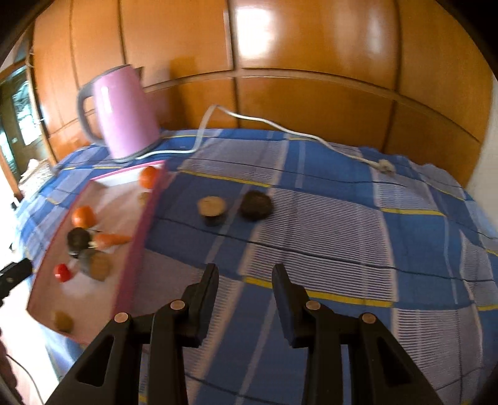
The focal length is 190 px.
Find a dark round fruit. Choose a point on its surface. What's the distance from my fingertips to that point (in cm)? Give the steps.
Where the fingertips would meet: pixel (246, 270), depth ≈ 12.9 cm
Dark round fruit: pixel (256, 206), depth ≈ 22.9 cm
Ahead = object depth − fingertip depth = 22.9 − 12.9 = 10.0 cm
Right of the fingertips ≈ 1.4 cm
Down from the fingertips ≈ -5.0 cm
Total distance = √(ahead² + right² + down²) = √(10.0² + 1.4² + (-5.0)²) = 11.3 cm
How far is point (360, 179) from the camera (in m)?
0.270
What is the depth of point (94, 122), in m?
0.588
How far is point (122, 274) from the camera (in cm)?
15.0
